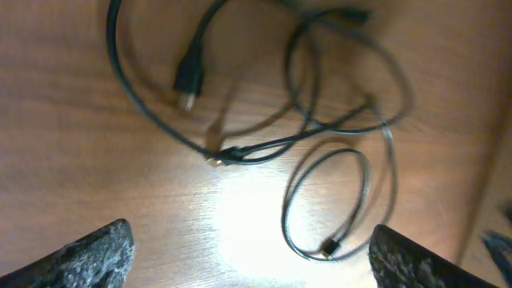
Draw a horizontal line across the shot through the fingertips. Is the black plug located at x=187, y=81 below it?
no
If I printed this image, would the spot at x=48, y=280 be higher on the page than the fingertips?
no
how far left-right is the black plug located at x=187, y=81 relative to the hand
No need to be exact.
0.06 m left
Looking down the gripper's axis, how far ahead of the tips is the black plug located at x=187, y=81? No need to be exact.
0.15 m
